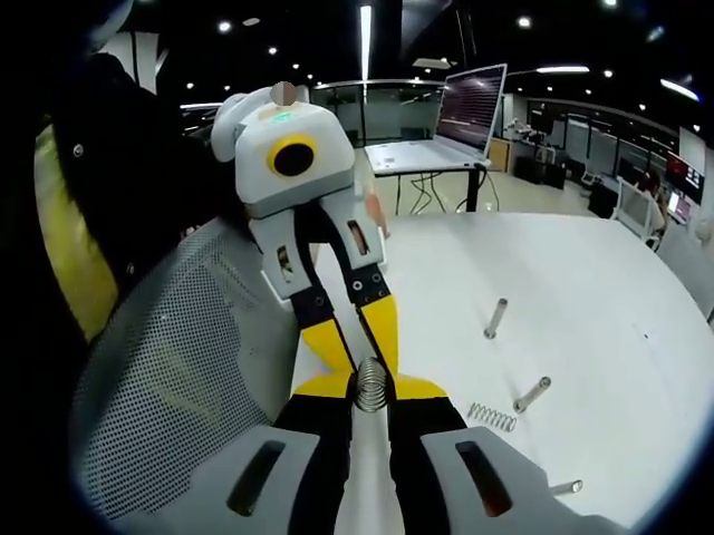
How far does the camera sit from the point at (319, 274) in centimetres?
approx. 39.7 cm
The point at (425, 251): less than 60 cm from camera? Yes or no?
yes
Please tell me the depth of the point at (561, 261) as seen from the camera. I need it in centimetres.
approx. 37.6 cm
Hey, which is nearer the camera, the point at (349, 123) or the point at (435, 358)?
the point at (435, 358)
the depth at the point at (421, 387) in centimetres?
approx. 9.3 cm
